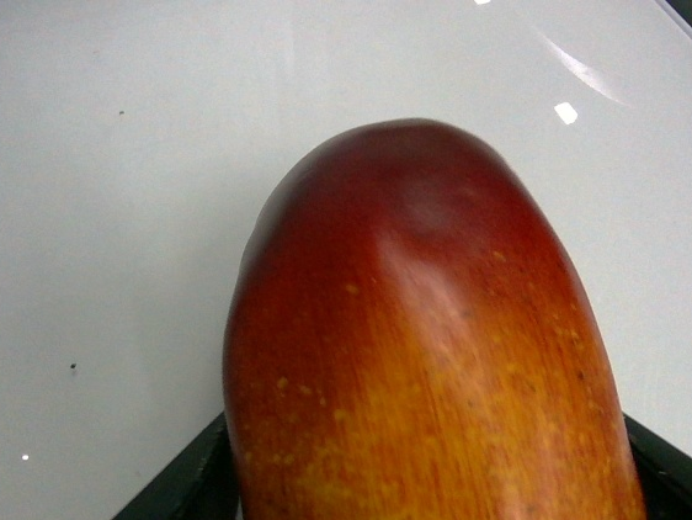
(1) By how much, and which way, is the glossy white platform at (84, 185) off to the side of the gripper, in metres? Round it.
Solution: Left by 0.08 m.
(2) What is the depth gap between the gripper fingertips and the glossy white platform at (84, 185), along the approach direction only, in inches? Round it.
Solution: ~2 in.
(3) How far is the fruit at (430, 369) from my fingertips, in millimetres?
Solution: ~41 mm.
